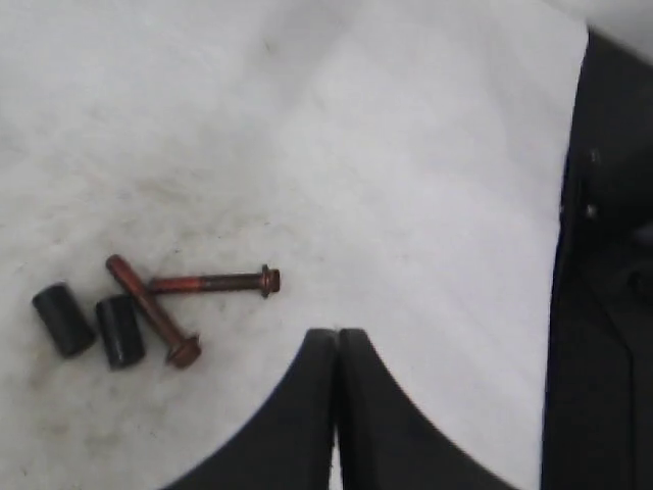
> Tell me the distance from the camera to the spot at pixel (522, 395). No need to be exact.
337 mm
> Tell me how far into the scene the spot at pixel (222, 45) sits, measured from the camera. No need to be exact.
396 mm
> i need the depth for the spot at pixel (353, 391)
No need to be exact.
88 mm
> Estimate the distance that separates the spot at pixel (404, 399) and the spot at pixel (184, 101). No need to be exact.
317 mm
> What distance separates the spot at pixel (404, 399) from the camera? No need to be exact.
85 mm
> More than 300 mm between the camera and the spot at pixel (184, 101)? (Y/N)
Y
> Of the two, the spot at pixel (342, 71) and the spot at pixel (555, 413), which one is farther back?
the spot at pixel (342, 71)
